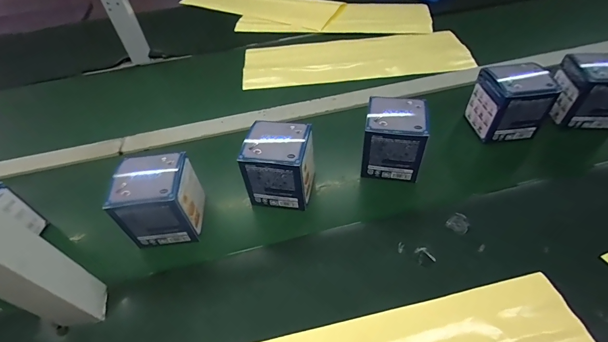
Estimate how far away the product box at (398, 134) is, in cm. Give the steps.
Edge pixels: (395, 97), (395, 179)
Physical size ≈ 11.9 cm
Size in pixels = 179 − 97 = 82 px
Focal length ≈ 320 px
Depth = focal length × physical size ÷ size in pixels = 320 × 11.9 ÷ 82 = 46.4 cm
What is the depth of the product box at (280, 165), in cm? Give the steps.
Edge pixels: (275, 121), (275, 207)
Physical size ≈ 11.8 cm
Size in pixels = 207 − 121 = 86 px
Depth = focal length × physical size ÷ size in pixels = 320 × 11.8 ÷ 86 = 43.9 cm
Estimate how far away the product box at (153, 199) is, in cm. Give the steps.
Edge pixels: (102, 207), (204, 207)
Physical size ≈ 13.2 cm
Size in pixels = 204 − 102 = 102 px
Depth = focal length × physical size ÷ size in pixels = 320 × 13.2 ÷ 102 = 41.4 cm
